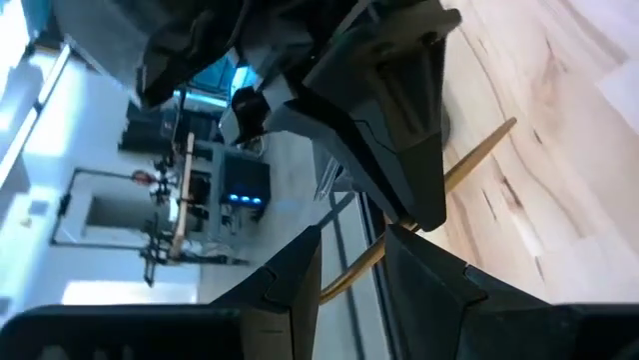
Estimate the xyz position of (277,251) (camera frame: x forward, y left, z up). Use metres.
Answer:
(3.001, 0.421, -0.632)

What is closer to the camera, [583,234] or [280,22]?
[280,22]

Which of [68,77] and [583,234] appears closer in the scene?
[583,234]

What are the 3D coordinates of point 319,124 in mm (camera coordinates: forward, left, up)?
(133, 1, 24)

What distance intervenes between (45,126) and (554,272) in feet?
15.142

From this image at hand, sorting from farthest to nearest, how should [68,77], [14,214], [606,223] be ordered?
[68,77]
[14,214]
[606,223]

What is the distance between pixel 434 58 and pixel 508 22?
0.208 meters

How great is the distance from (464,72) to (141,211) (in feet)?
12.968

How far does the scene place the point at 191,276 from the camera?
3.661 meters

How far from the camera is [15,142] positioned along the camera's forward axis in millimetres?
3315

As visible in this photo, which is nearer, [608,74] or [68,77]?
[608,74]

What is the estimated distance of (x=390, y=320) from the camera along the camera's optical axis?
318 mm

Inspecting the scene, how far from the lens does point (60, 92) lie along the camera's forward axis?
3637mm

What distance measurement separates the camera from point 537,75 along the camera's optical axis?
242mm

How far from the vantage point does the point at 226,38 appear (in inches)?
4.95

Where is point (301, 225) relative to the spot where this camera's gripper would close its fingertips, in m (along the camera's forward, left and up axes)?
(2.502, 0.183, -0.321)

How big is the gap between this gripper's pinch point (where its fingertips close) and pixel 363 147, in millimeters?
42

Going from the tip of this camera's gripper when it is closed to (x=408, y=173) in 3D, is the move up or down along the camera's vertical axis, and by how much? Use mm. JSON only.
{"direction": "up", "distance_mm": 23}

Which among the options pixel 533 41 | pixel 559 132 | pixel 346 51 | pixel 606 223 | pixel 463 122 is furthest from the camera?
pixel 463 122

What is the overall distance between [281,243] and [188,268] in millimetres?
1416

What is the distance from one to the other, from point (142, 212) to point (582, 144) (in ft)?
13.251

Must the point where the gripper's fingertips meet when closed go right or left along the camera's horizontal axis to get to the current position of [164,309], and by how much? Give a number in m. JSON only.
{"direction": "left", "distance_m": 0.027}

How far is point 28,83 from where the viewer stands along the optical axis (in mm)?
3520

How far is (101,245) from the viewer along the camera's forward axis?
3.369 metres

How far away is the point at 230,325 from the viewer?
0.035m

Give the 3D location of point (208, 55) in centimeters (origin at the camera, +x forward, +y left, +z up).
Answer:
(12.5, 4.5, 5.0)

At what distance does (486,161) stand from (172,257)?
11.583 ft
